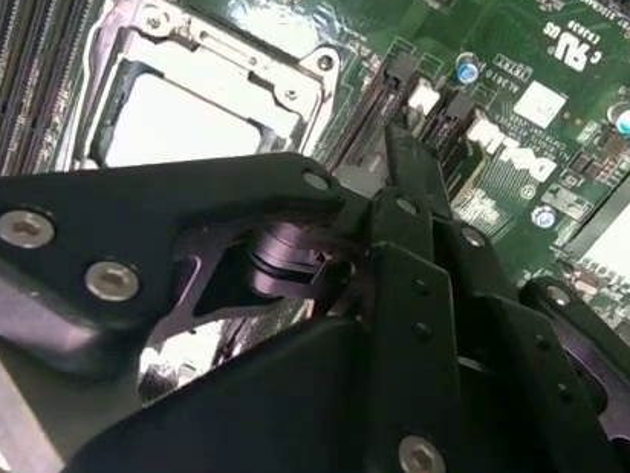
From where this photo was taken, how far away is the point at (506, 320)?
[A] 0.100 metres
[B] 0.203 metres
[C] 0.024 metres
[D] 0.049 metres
[A] 0.100 metres
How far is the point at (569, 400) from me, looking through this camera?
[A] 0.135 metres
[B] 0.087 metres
[B] 0.087 metres
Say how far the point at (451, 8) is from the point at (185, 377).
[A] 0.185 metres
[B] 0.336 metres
[A] 0.185 metres
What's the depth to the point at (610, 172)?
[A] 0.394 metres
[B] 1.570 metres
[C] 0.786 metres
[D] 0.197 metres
[D] 0.197 metres
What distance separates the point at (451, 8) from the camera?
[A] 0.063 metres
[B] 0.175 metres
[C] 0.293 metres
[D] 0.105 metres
[B] 0.175 metres
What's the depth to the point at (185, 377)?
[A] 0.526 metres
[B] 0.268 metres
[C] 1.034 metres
[B] 0.268 metres
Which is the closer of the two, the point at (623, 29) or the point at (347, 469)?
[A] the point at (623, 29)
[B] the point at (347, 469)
[B] the point at (347, 469)
